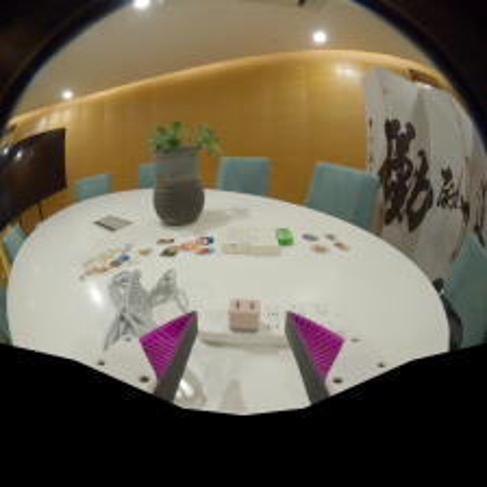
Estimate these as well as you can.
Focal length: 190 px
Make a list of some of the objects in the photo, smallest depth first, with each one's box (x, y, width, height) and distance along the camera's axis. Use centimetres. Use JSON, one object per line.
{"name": "pink charger plug", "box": [228, 300, 33, 30], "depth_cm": 23.1}
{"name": "gray cable", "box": [104, 270, 83, 80], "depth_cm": 26.0}
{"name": "white power strip", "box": [198, 302, 148, 44], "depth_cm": 26.1}
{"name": "white box", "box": [250, 228, 33, 29], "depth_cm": 50.2}
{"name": "gray plant vase", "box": [152, 146, 52, 80], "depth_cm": 59.9}
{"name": "gray notebook", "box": [96, 215, 37, 15], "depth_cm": 72.4}
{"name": "teal chair", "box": [304, 163, 74, 67], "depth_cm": 104.7}
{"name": "teal chair", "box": [74, 174, 37, 28], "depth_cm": 144.2}
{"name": "teal chair", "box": [215, 157, 55, 39], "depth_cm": 148.5}
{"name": "teal chair", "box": [137, 163, 17, 26], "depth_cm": 163.6}

